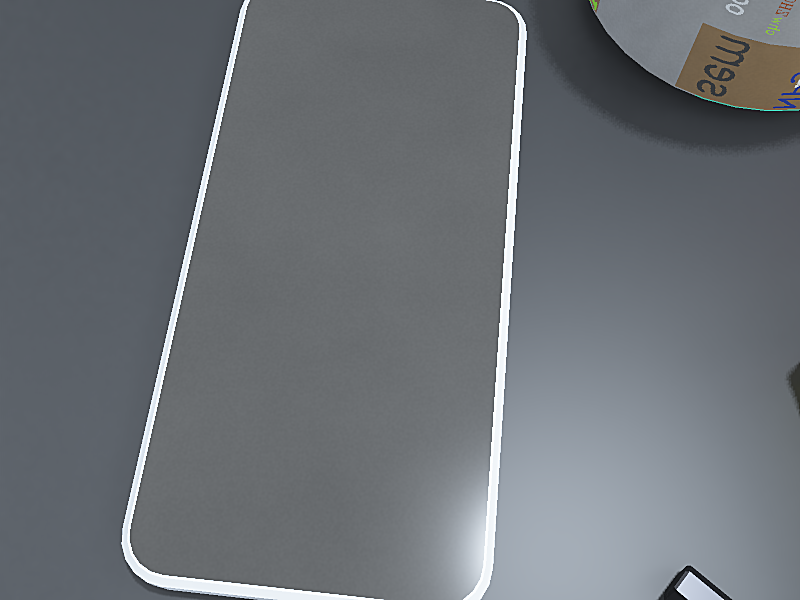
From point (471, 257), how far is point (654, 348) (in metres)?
0.046

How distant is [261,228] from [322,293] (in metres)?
0.022

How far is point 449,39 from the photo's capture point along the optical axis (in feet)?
0.741

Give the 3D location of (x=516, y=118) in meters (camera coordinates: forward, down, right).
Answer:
(0.217, -0.044, 0.028)

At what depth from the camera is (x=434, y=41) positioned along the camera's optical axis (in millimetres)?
226

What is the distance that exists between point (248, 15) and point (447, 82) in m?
0.054

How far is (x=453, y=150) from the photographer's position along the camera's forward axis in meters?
0.213

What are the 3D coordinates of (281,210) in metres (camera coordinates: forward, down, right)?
(0.206, -0.020, -0.027)

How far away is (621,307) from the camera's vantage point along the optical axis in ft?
0.673

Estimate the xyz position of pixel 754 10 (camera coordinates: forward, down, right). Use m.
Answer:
(0.192, -0.062, 0.075)

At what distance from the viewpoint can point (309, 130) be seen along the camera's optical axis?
0.215 meters

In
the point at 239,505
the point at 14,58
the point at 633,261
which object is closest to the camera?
the point at 239,505

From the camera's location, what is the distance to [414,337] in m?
0.193

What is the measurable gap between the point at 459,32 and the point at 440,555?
0.419ft

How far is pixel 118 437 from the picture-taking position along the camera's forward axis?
193mm

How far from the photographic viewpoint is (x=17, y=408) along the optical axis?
196 millimetres

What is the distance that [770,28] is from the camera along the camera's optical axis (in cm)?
19.5

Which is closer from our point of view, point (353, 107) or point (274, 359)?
point (274, 359)

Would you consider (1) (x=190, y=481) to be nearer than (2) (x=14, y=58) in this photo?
Yes

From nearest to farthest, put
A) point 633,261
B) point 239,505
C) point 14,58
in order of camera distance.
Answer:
point 239,505
point 633,261
point 14,58

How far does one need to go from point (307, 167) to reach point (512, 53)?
0.195 ft

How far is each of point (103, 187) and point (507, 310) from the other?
0.102 metres
